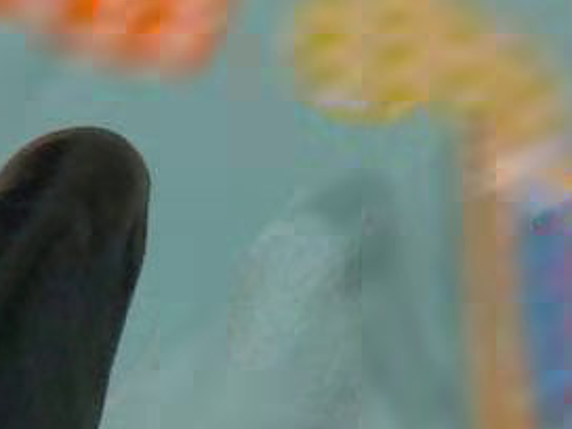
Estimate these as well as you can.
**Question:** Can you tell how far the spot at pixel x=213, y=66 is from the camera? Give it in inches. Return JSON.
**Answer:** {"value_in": 12.5}

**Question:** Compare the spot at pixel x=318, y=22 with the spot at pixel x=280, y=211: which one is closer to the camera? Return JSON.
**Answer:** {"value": "spot at pixel x=280, y=211"}

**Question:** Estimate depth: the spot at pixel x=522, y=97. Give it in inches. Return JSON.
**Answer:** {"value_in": 14.4}

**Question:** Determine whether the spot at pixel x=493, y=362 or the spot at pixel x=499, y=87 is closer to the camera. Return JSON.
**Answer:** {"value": "spot at pixel x=493, y=362"}

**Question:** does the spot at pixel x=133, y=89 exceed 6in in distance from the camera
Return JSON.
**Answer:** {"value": true}

